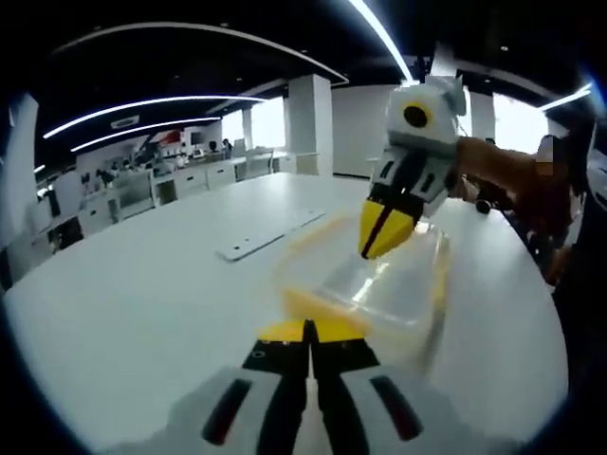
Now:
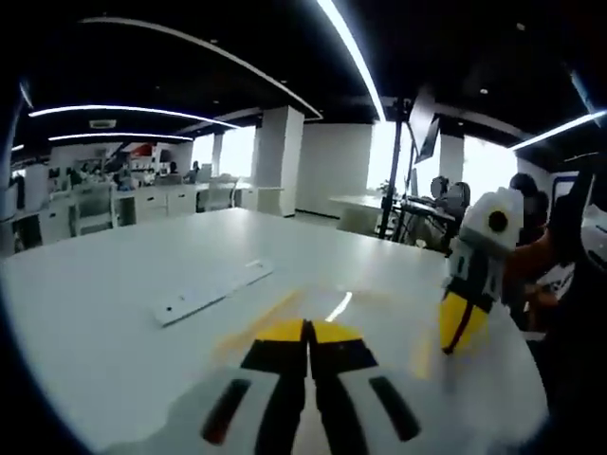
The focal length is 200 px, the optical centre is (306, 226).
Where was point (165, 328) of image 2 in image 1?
[236, 262]
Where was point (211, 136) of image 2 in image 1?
[239, 113]
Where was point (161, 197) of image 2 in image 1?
[201, 175]
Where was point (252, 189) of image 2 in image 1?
[289, 156]
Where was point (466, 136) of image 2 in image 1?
[494, 94]
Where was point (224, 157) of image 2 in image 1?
[255, 131]
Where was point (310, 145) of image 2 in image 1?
[341, 109]
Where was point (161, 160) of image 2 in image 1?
[193, 143]
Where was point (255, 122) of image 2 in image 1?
[281, 93]
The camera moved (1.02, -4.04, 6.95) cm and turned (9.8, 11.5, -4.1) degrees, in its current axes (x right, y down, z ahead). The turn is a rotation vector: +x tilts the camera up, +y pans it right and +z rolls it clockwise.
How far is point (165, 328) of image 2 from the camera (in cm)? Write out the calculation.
Match in image 1: (236, 262)
Lens distortion: too large to triangulate
Depth by eye ≈ 19.1 cm
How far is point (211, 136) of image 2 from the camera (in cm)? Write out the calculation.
Match in image 1: (239, 113)
Lens distortion: too large to triangulate
Depth by eye ≈ 553.2 cm
